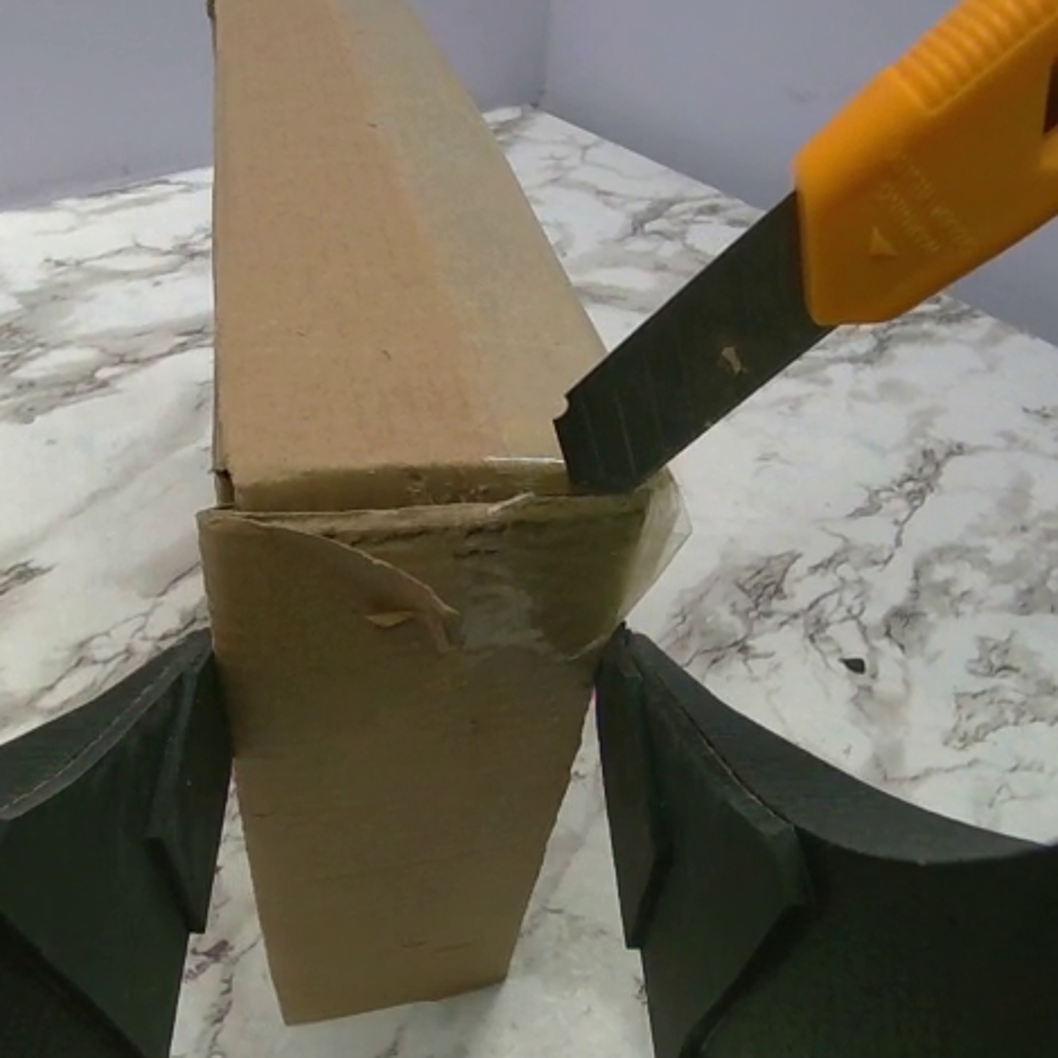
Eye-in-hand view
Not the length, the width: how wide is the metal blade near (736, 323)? 1.5 centimeters.
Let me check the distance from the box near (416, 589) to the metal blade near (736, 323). 5.4 centimeters.
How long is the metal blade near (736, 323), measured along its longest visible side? 3.8 centimeters.
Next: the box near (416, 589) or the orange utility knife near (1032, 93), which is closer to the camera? The orange utility knife.
